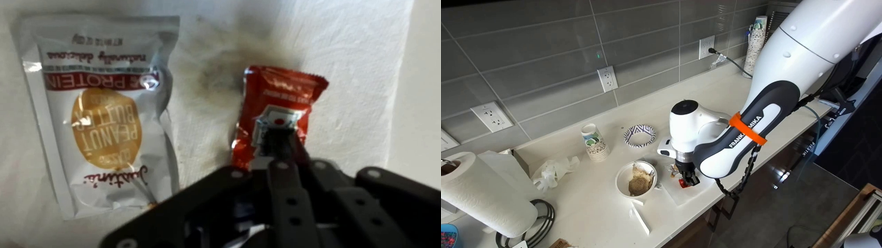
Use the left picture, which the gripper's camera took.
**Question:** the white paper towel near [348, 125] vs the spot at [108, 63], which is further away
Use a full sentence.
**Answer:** Given the white paper towel near [348, 125] and the spot at [108, 63], the farther one from the lens is the white paper towel near [348, 125].

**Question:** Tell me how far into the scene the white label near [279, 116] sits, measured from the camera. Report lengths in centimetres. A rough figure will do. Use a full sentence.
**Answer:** The range from the camera to the white label near [279, 116] is 15 cm.

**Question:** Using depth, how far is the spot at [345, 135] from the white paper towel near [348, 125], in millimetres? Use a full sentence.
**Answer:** A straight line from the spot at [345, 135] to the white paper towel near [348, 125] would be 5 mm long.

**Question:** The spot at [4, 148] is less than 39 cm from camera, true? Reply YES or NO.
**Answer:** YES

